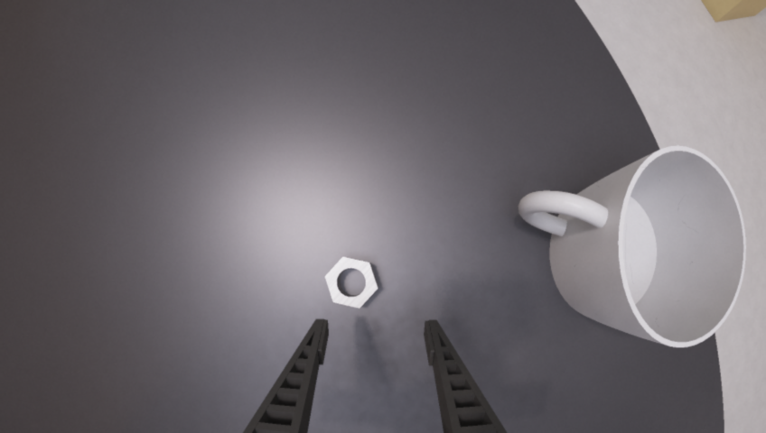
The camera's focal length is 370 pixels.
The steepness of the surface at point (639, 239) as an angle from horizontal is 0 deg.
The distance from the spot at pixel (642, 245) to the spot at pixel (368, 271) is 184 mm.
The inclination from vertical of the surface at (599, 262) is 1 deg.
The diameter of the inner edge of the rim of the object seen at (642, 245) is 91 mm.
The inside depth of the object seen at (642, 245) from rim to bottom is 78 mm.
